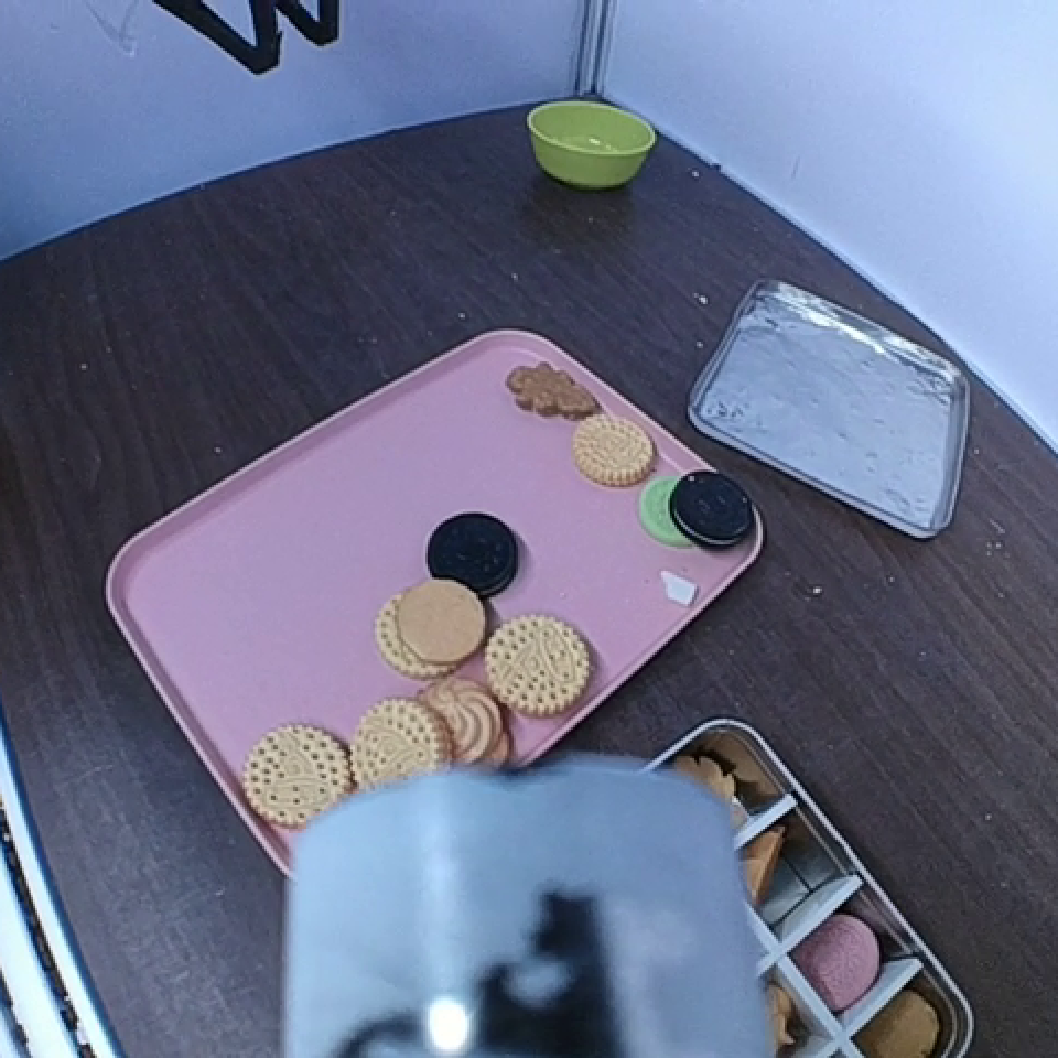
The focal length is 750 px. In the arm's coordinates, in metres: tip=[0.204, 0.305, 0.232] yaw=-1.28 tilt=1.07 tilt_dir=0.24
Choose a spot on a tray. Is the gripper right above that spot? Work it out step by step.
Tray: at (247, 596)
Spot straight below the gripper: (480, 986)
Error right in the picture ≈ -0.120 m
Error up in the picture ≈ 0.180 m
Picture right, in the arm's axes = (cos(yaw), sin(yaw)) = (cos(-1.28), sin(-1.28)) = (0.287, -0.958)
Picture up, in the arm's axes = (-sin(yaw), cos(yaw)) = (0.958, 0.287)
Move = error right · picture right + error up · picture up = -0.120 · (0.287, -0.958) + 0.180 · (0.958, 0.287) = (0.138, 0.167) m
Goal = tip + move = (0.204, 0.305) + (0.138, 0.167) = (0.342, 0.472) m
Length of the move = √(0.138² + 0.167²) = 0.217 m
Lined up (within 0.02 m)? 0.217 ≥ 0.02, so no
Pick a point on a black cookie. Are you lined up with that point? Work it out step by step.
Black cookie: at (472, 549)
Spot straight below the gripper: (480, 986)
Error right in the picture ≈ -0.006 m
Error up in the picture ≈ 0.205 m
Picture right, in the arm's axes = (cos(yaw), sin(yaw)) = (cos(-1.28), sin(-1.28)) = (0.287, -0.958)
Picture up, in the arm's axes = (-sin(yaw), cos(yaw)) = (0.958, 0.287)
Move = error right · picture right + error up · picture up = -0.006 · (0.287, -0.958) + 0.205 · (0.958, 0.287) = (0.195, 0.065) m
Goal = tip + move = (0.204, 0.305) + (0.195, 0.065) = (0.399, 0.370) m
Length of the move = √(0.195² + 0.065²) = 0.206 m
Lined up (within 0.02 m)? 0.206 ≥ 0.02, so no
